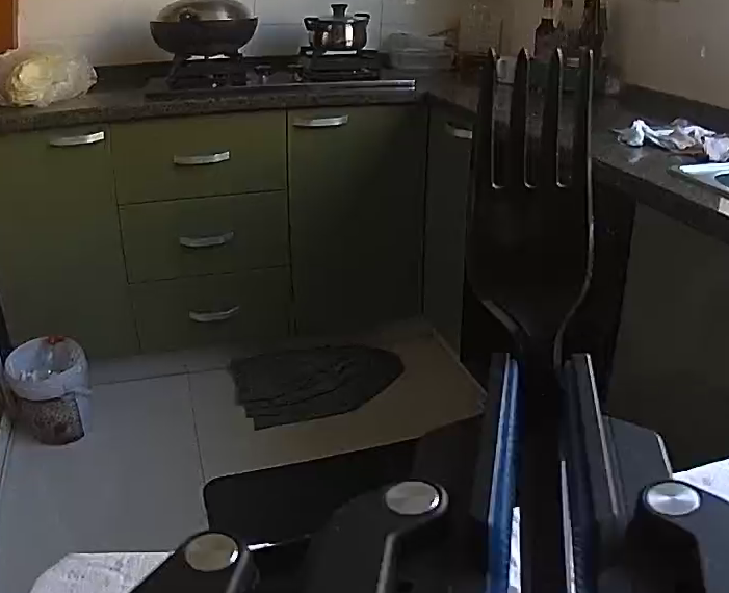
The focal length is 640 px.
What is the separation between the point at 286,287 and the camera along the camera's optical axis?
1.844 m

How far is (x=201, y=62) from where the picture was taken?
1741 mm

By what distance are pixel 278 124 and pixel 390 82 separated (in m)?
0.341

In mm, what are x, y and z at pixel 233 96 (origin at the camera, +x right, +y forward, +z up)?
(-353, 1570, 494)

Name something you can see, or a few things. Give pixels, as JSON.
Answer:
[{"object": "black fork", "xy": [538, 162]}]

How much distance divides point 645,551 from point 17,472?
5.675 feet

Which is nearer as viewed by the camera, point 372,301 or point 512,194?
point 512,194

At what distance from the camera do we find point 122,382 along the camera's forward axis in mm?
1829

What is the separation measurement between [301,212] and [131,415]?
0.745 metres

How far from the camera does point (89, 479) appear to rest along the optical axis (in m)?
1.460

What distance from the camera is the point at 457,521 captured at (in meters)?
0.085

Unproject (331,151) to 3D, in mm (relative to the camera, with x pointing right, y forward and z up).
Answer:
(-96, 1695, 383)

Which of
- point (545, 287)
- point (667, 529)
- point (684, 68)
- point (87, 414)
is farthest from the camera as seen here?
point (87, 414)

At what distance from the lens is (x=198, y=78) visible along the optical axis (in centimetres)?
172.4

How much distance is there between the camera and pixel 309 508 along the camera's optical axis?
139.4 centimetres

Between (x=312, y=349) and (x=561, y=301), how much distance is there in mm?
1887

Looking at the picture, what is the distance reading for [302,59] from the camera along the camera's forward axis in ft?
6.100

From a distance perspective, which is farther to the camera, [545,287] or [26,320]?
[26,320]
